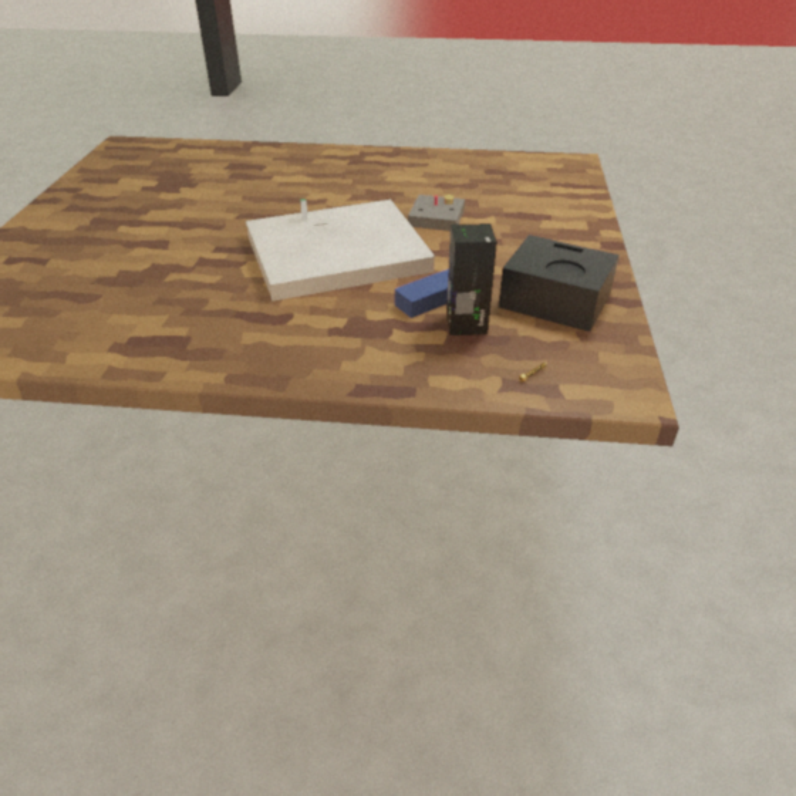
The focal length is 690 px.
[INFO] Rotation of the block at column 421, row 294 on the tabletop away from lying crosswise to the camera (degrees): 35°
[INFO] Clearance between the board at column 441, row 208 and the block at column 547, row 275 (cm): 14.0 cm
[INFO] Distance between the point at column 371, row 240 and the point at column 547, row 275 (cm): 25.3 cm
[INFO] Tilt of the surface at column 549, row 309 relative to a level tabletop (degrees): 90°
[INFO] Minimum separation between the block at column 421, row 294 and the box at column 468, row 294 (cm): 1.8 cm
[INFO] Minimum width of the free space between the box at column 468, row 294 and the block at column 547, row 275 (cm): 2.5 cm
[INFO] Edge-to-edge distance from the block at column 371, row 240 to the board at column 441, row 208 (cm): 1.1 cm
